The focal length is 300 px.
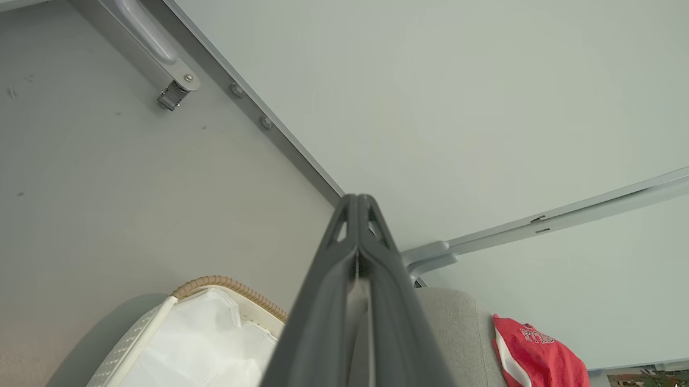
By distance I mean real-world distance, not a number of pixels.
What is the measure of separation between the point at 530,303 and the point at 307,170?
939 mm

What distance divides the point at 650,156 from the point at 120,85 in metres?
1.13

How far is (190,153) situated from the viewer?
624 millimetres

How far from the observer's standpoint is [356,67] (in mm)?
649

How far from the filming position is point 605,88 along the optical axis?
56.9cm

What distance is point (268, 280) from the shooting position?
2.126 feet

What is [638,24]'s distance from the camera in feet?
1.60

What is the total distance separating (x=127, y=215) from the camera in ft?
1.58

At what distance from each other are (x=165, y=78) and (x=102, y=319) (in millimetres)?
481

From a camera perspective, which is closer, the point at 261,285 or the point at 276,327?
the point at 276,327

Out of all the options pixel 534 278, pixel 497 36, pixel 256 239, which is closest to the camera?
pixel 497 36

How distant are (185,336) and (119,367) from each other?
117mm

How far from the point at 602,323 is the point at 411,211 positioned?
0.91 meters

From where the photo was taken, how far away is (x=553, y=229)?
0.82 m

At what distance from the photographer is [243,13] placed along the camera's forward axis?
24.54 inches

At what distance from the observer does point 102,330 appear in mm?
394

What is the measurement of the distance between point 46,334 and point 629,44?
3.341 ft

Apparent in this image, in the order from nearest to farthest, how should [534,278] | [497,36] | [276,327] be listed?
[276,327] → [497,36] → [534,278]

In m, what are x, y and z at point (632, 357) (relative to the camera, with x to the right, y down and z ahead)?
(1.242, 0.705, 1.141)

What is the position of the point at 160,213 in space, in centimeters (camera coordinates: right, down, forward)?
(-32.9, 3.5, 52.5)

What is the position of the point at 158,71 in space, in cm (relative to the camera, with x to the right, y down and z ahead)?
(-39.5, -26.0, 63.4)

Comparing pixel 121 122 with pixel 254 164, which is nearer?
pixel 121 122

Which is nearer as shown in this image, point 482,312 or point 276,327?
point 276,327
